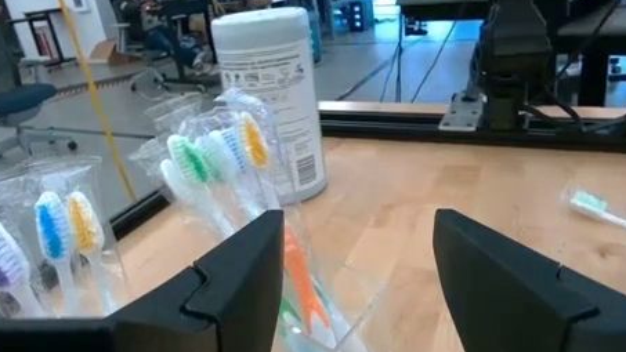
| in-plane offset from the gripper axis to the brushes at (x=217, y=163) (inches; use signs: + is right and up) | (-2.5, -1.3) |
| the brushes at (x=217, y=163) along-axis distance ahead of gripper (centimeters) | 12.2 |
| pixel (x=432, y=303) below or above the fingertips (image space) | below |
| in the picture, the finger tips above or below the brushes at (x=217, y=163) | below |
